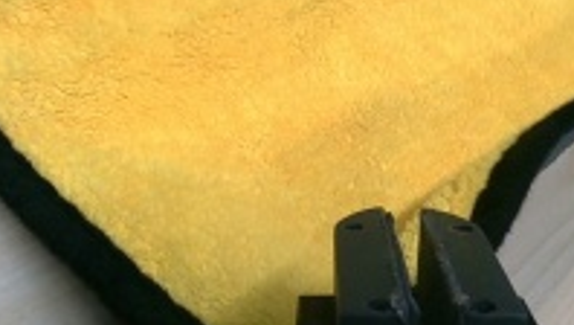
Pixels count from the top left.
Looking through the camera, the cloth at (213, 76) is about 7.6 inches away.
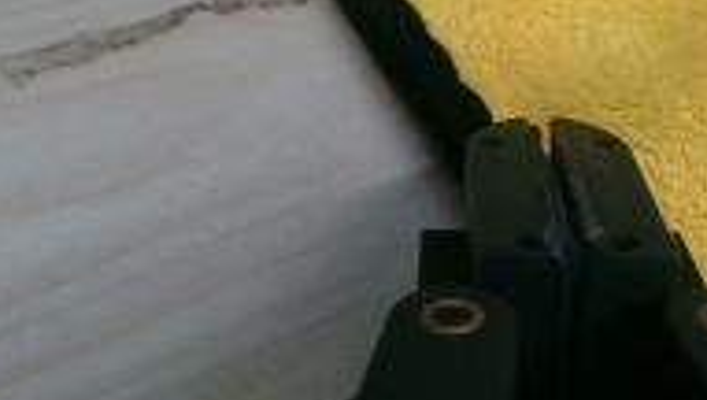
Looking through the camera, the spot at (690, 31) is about 5.3 inches away.
